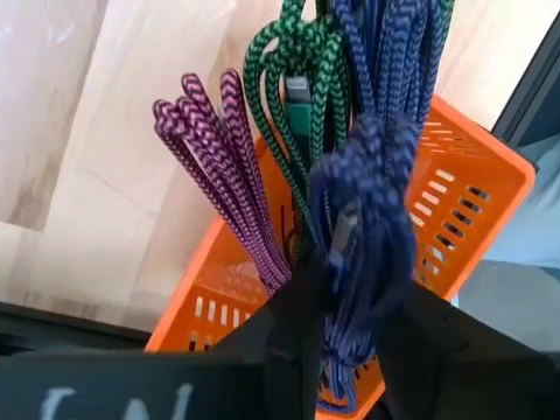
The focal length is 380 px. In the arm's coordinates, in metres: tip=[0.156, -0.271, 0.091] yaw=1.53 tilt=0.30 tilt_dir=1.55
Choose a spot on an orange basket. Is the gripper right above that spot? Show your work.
Orange basket: at (471, 179)
Going straight down, the gripper lands at: (275, 186)
Gap right in the image: about 0.084 m
Gap up in the image: about 0.010 m
Image right, in the arm's axes = (cos(yaw), sin(yaw)) = (cos(1.53), sin(1.53)) = (0.041, 0.999)
Image up, in the arm's axes = (-sin(yaw), cos(yaw)) = (-0.999, 0.041)
Move = gap right * image right + gap up * image up = 0.084 * (0.041, 0.999) + 0.010 * (-0.999, 0.041) = (-0.007, 0.084) m
New position = tip + move = (0.156, -0.271) + (-0.007, 0.084) = (0.149, -0.187) m
Length of the move = sqrt((-0.007)^2 + 0.084^2) = 0.084 m
Lined up (within 0.02 m)? 0.084 >= 0.02, so no
